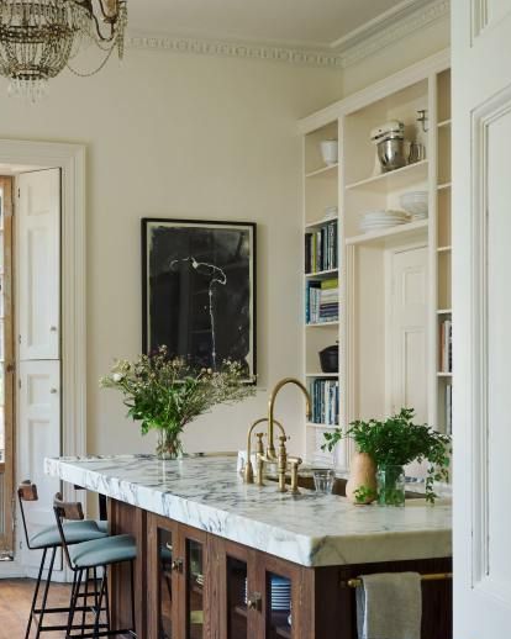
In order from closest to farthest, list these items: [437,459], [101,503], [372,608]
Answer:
[372,608], [437,459], [101,503]

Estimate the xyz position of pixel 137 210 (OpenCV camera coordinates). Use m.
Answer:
(-0.82, -0.76, 7.36)

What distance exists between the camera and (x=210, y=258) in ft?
24.7

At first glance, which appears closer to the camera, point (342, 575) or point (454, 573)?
point (454, 573)

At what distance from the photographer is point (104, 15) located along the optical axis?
14.4ft

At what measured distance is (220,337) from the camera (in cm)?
749

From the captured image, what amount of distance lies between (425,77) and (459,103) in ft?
15.8

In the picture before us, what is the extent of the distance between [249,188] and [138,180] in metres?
0.83

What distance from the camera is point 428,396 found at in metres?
6.40

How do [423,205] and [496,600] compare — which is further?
[423,205]

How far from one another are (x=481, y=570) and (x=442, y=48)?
5.42 meters

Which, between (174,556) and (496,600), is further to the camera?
(174,556)

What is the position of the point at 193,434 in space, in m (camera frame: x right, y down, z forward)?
(-0.44, 0.82, 7.45)

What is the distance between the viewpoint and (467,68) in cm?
161

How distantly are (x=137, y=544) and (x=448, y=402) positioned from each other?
268 cm

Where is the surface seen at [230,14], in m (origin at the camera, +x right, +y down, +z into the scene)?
(-0.17, -2.04, 7.23)

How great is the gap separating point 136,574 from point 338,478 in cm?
89

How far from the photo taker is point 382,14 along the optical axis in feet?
23.6

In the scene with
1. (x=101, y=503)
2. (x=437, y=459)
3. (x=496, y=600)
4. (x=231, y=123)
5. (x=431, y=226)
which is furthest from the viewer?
(x=231, y=123)

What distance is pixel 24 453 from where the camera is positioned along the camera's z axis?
281 inches

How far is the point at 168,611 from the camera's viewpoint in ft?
12.3

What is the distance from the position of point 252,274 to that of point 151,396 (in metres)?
2.83

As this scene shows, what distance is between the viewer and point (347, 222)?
7.20 m
